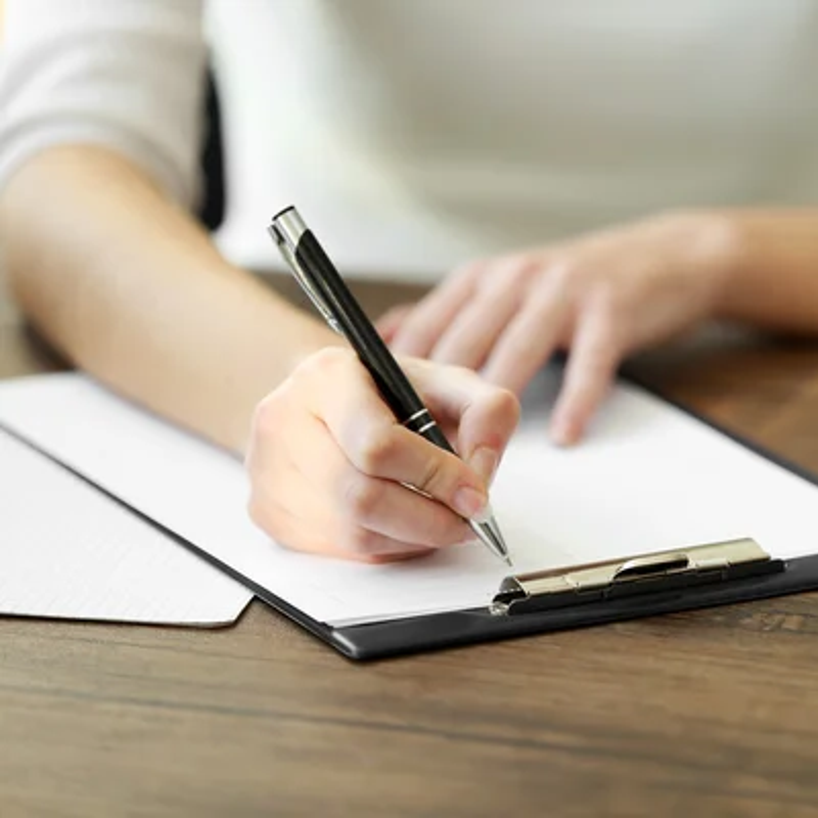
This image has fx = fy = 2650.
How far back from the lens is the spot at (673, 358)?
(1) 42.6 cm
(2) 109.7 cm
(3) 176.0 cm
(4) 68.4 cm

2

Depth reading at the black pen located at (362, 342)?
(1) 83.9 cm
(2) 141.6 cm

1

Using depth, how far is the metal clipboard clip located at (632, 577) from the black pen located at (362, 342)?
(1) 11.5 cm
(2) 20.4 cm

1

